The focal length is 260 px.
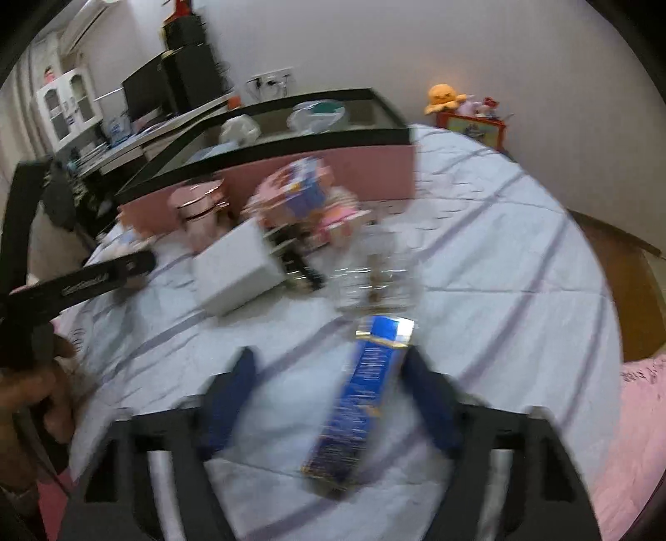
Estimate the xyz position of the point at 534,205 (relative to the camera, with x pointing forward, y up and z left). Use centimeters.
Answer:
(17.0, 7.3, -18.9)

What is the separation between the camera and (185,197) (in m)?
0.154

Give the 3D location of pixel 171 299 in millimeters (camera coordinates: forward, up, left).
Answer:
(157, -10, 110)

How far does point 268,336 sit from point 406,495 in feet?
0.335

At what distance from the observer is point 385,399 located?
10.2 centimetres

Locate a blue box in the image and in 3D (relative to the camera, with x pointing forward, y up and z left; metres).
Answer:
(359, 400), at (0.091, -0.044, -0.012)

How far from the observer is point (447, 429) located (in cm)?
6.7

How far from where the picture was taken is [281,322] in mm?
136

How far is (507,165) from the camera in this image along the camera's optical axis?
220 mm

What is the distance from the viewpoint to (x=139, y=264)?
0.538 feet

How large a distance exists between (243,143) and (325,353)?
0.305m

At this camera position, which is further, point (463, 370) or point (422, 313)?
point (422, 313)

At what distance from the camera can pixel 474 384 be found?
0.097 meters

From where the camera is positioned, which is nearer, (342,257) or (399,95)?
(342,257)

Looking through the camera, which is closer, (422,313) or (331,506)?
(331,506)

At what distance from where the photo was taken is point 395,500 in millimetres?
73

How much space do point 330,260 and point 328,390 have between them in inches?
3.18

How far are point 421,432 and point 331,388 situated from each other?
1.78 inches
